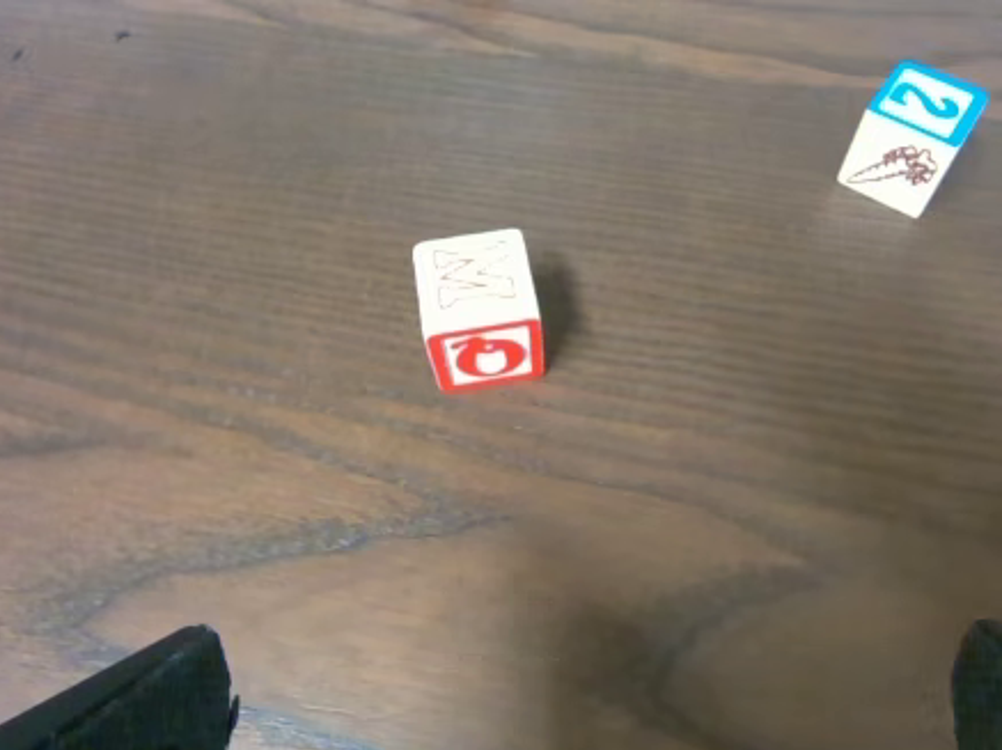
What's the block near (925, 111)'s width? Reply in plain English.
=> Looks like 28 mm.
